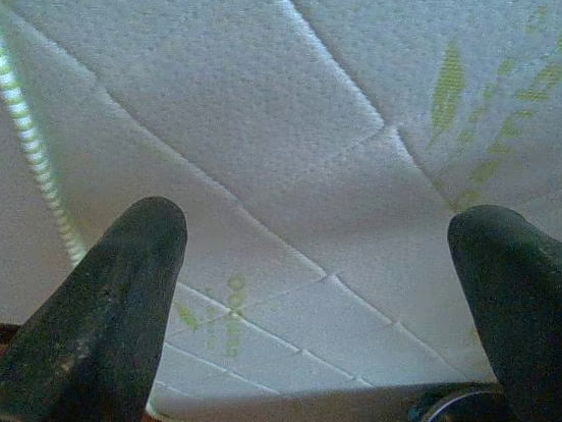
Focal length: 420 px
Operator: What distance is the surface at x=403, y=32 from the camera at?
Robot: 17.1 cm
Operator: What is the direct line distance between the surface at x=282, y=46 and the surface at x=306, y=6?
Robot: 2.0 cm
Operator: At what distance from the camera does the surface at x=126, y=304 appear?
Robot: 6.8 cm
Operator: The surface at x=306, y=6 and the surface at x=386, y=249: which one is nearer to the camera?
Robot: The surface at x=306, y=6
